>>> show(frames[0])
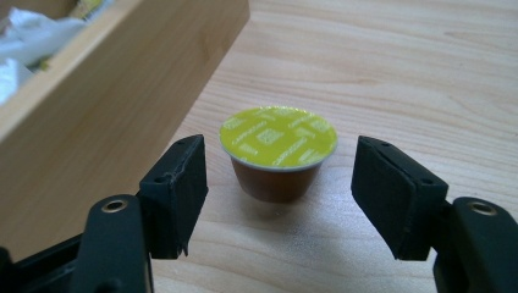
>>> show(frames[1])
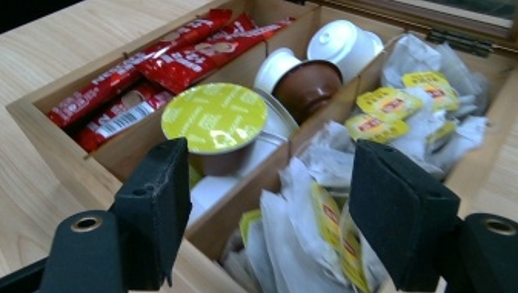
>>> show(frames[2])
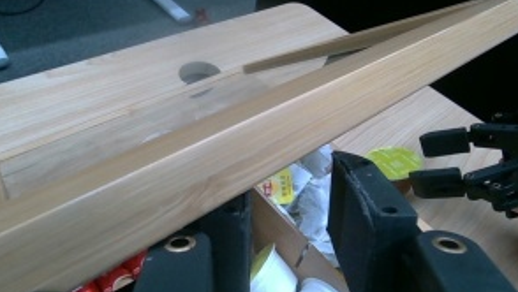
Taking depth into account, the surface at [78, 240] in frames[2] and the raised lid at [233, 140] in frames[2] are 0.033 metres apart.
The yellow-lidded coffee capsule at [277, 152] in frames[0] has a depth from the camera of 0.086 metres.
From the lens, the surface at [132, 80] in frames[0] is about 0.122 metres away.
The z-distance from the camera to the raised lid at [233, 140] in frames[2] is 0.076 metres.
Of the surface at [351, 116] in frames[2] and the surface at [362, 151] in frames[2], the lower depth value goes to the surface at [351, 116] in frames[2].
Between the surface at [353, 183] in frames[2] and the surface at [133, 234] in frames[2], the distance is 0.048 metres.
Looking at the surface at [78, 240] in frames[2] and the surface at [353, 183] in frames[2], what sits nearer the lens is the surface at [78, 240] in frames[2].
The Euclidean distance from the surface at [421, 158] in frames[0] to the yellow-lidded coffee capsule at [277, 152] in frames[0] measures 0.102 metres.
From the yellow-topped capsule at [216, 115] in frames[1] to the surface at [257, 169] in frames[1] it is 0.035 metres.
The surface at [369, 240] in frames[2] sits 0.074 metres from the camera.
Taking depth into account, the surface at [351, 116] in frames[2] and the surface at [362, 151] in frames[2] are 0.324 metres apart.
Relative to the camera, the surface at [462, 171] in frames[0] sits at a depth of 0.139 metres.
